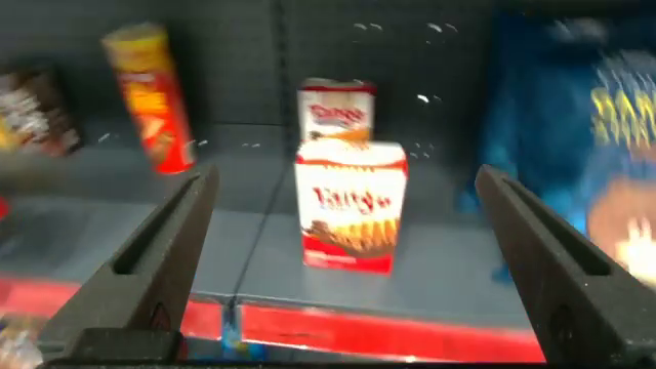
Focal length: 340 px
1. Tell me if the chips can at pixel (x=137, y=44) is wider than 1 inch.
Yes.
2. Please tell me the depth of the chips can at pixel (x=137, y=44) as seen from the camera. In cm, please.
43.5 centimetres.
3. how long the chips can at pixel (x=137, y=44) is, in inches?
8.7 inches.
